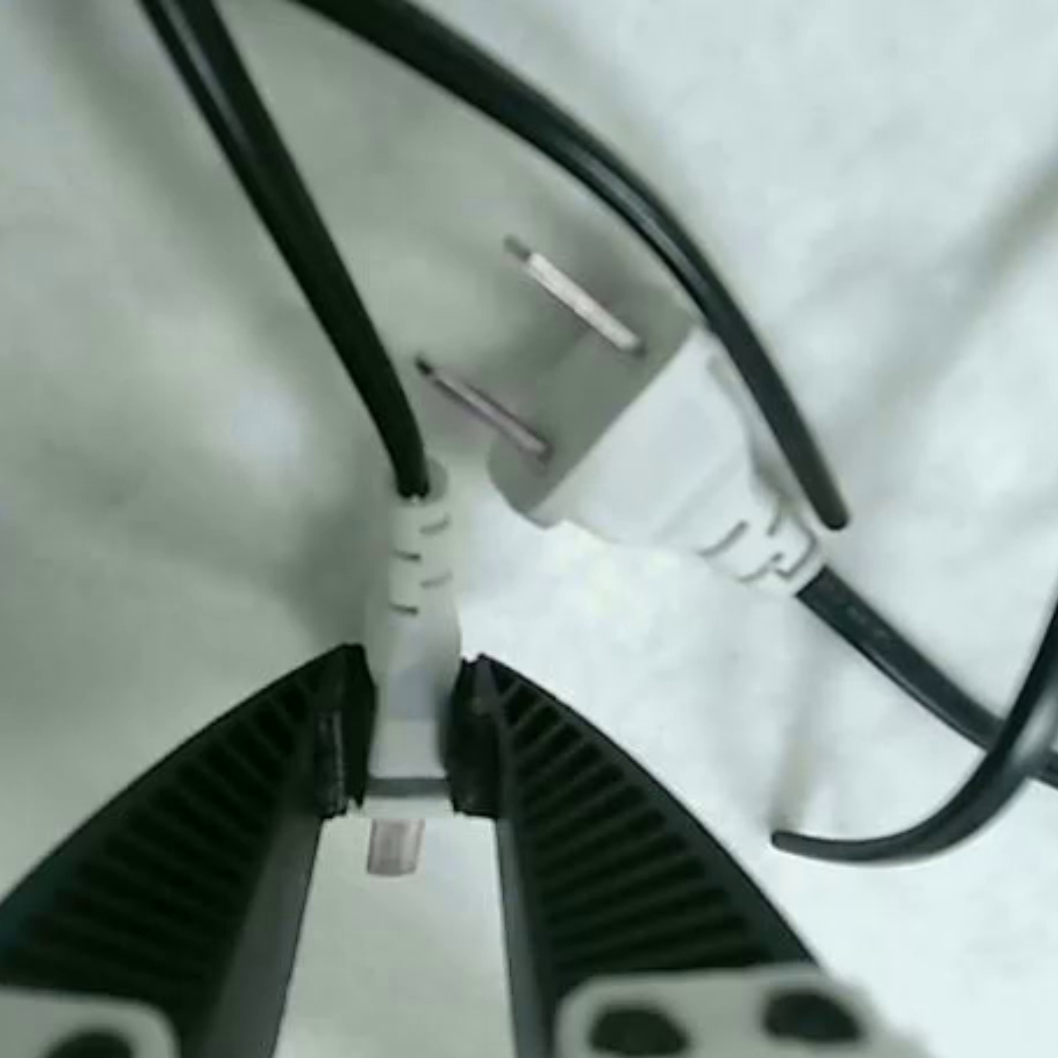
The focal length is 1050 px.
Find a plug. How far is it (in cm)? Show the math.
Location: (628, 440)
Edge pixels: (595, 534), (675, 303)
Size in pixels = √((675 - 595)² + (534 - 303)²) = 244 px
Real size ≈ 2.3 cm
Distance = focal length × real size / size in pixels = 1050 × 2.3 / 244 = 9.9 cm
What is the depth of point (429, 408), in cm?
11.3
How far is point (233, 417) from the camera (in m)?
0.113
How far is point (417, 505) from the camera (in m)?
0.111
